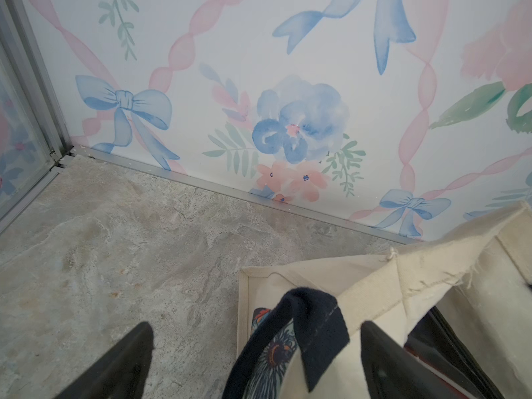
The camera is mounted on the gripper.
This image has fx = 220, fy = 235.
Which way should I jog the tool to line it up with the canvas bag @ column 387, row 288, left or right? Right, no doubt.
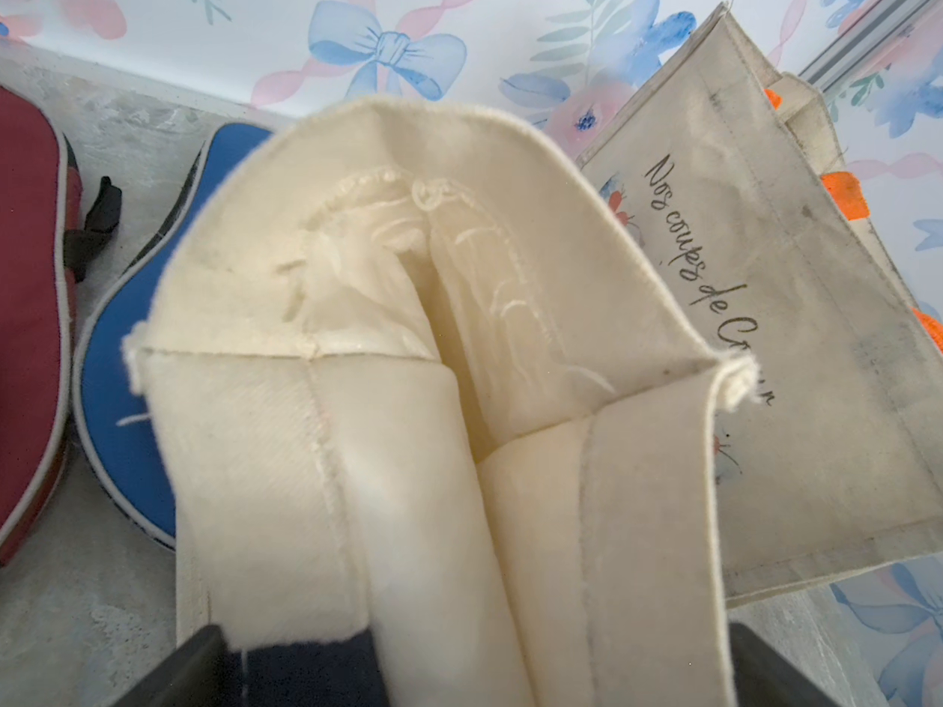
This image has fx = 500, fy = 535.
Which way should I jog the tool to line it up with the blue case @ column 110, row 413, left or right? Left, no doubt.
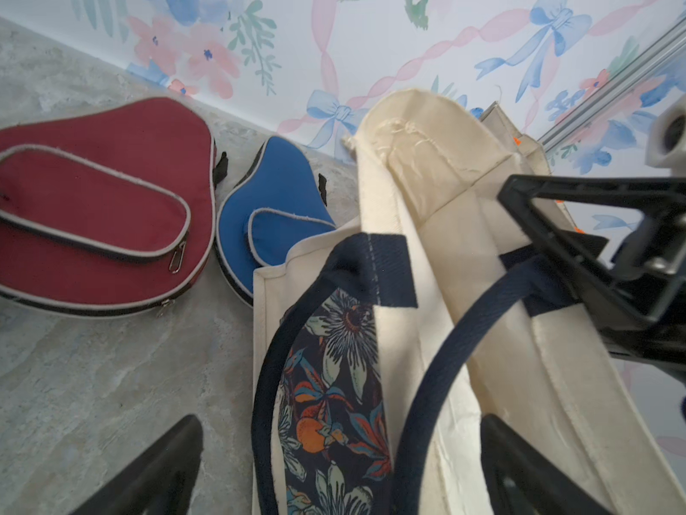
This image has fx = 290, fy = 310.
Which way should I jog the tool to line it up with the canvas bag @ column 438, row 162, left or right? Right, no doubt.
